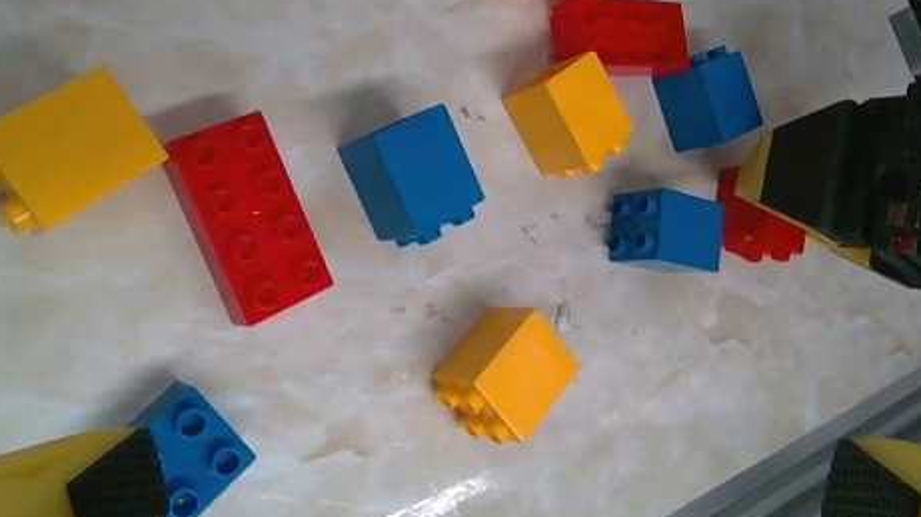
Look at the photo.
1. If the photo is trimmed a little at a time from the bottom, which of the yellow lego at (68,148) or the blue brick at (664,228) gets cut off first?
the blue brick
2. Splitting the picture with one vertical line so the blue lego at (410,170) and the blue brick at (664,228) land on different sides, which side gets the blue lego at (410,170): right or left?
left
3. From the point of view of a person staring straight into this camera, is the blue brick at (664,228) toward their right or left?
left
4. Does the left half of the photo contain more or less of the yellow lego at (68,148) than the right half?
more
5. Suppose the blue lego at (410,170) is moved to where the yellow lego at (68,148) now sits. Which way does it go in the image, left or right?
left
